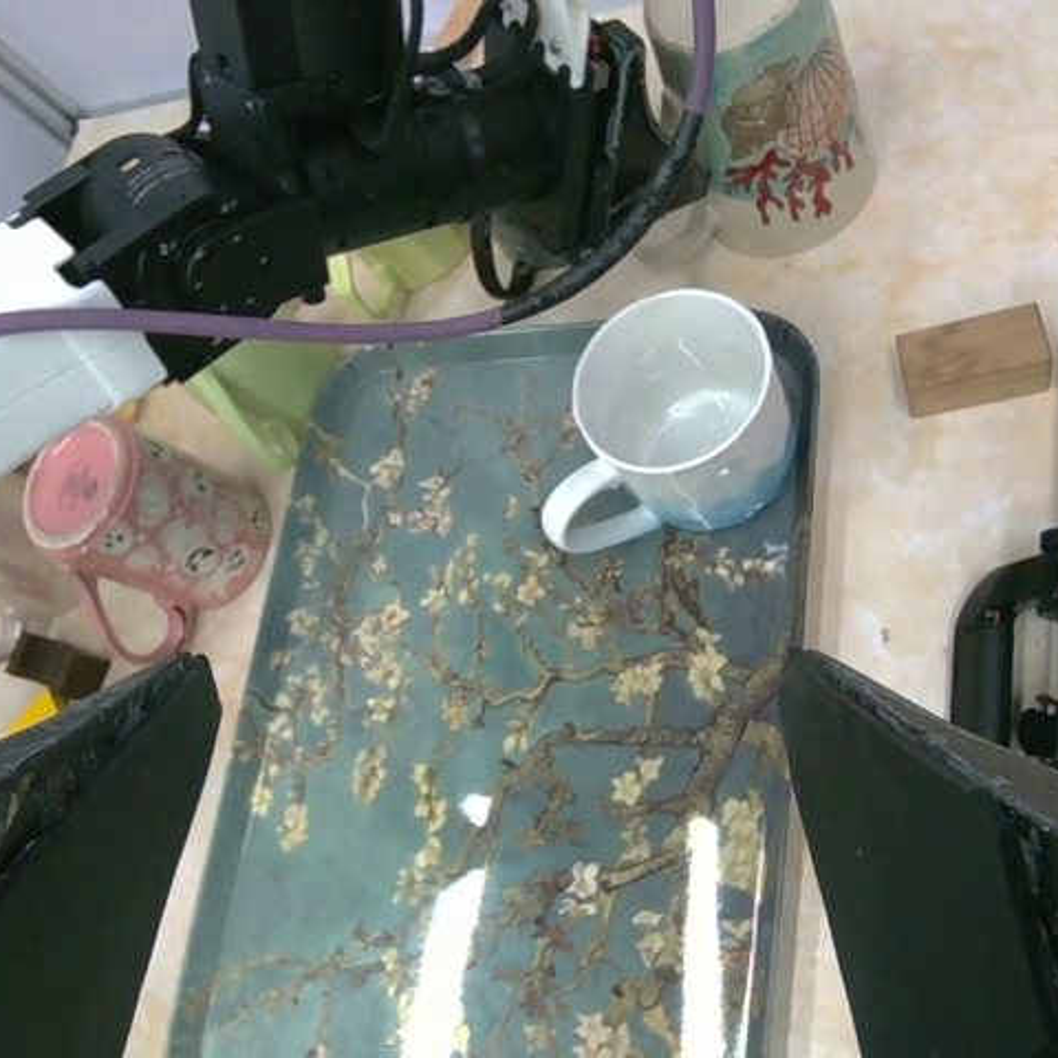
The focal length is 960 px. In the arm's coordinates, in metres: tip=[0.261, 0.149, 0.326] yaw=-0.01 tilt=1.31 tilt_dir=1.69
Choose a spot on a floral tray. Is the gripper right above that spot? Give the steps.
Floral tray: pixel (510, 728)
Where the gripper would land: (813, 850)
Offset right in the image ≈ -0.141 m
Offset up in the image ≈ 0.065 m
Image right, in the arm's axes = (cos(yaw), sin(yaw)) = (cos(-0.01), sin(-0.01)) = (1.000, -0.010)
Image up, in the arm's axes = (-sin(yaw), cos(yaw)) = (0.010, 1.000)
Move = offset right * image right + offset up * image up = -0.141 * (1.000, -0.010) + 0.065 * (0.010, 1.000) = (-0.140, 0.066) m
Goal = tip + move = (0.261, 0.149) + (-0.140, 0.066) = (0.121, 0.215) m
Distance to move = sqrt((-0.140)^2 + 0.066^2) = 0.155 m
Lined up (within 0.02 m)? 0.155 >= 0.02, so no
